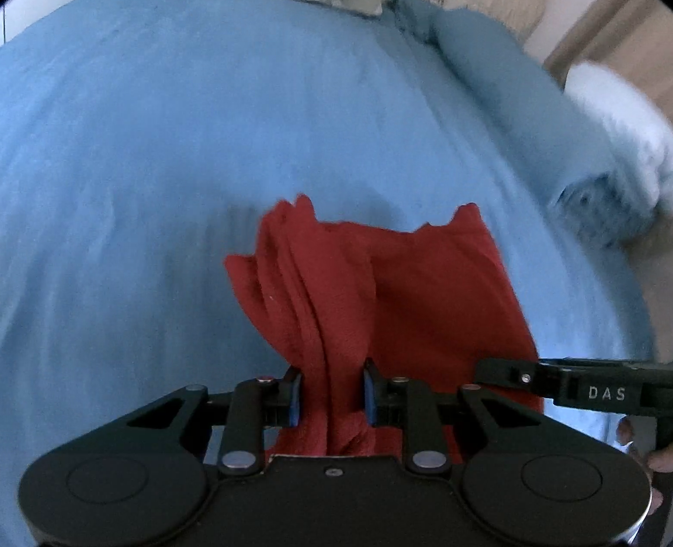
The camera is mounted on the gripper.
**Who's closer to the camera, point (x=142, y=437) or point (x=503, y=237)?
A) point (x=142, y=437)
B) point (x=503, y=237)**
A

**Which has the larger distance to the camera, point (x=151, y=387) or point (x=197, y=98)?
A) point (x=197, y=98)
B) point (x=151, y=387)**
A

**Does point (x=117, y=138) lie beyond 20 inches of the camera?
A) No
B) Yes**
A

**Which one's further back, point (x=520, y=206) or point (x=309, y=352)?
A) point (x=309, y=352)
B) point (x=520, y=206)**
B

**Measure how far point (x=142, y=437) and point (x=151, y=387) are from each other.
A) 3.3 inches
B) 5.2 inches
C) 8.3 inches**
B

**How much is the distance from point (x=309, y=352) to point (x=117, y=138)?
A) 24.9 inches
B) 11.5 inches
C) 117.6 inches
D) 54.1 inches**
B

